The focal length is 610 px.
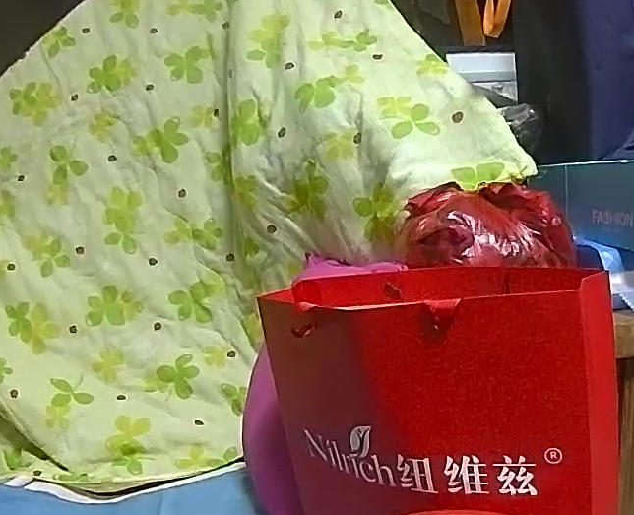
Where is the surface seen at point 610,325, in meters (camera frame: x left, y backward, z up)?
(-0.244, -0.463, -0.049)

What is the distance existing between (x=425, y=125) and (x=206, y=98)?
25.83 inches

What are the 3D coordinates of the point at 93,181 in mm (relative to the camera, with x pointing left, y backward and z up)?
(527, -1366, 200)

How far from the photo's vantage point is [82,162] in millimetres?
1368

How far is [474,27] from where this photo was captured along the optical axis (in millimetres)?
1534

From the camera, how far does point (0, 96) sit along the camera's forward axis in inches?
54.28

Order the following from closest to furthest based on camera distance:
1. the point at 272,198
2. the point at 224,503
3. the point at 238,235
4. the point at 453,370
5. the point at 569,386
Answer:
the point at 569,386 < the point at 453,370 < the point at 224,503 < the point at 272,198 < the point at 238,235

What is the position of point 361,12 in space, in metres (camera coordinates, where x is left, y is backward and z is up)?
(-0.076, -1.178, 0.512)

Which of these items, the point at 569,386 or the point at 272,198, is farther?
the point at 272,198

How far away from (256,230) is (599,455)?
0.847 metres

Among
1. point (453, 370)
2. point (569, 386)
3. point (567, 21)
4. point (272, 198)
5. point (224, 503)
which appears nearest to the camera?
point (569, 386)

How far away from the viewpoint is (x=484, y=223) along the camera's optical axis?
0.677 metres

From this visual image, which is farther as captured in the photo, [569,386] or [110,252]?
[110,252]

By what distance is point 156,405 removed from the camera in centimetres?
124.0

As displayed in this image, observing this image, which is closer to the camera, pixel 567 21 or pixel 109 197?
pixel 567 21

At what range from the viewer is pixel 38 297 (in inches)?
51.72

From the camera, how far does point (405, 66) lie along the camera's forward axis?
1.039 meters

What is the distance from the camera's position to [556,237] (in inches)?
26.39

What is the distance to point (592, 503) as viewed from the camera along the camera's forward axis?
1.415 feet

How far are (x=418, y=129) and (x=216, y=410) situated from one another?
0.706 m

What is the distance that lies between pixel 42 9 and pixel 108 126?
10.637 ft

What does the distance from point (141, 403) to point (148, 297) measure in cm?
24.4

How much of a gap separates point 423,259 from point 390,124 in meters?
0.319
